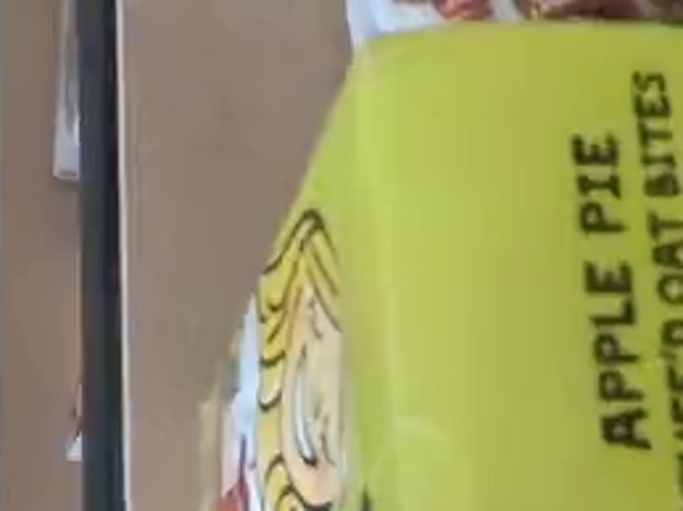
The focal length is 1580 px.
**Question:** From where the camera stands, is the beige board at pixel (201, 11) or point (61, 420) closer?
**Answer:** the beige board at pixel (201, 11)

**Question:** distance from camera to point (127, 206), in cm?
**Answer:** approximately 29.6cm

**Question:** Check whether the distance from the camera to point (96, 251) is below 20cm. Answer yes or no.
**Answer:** no

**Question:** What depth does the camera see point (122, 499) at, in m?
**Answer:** approximately 0.286m

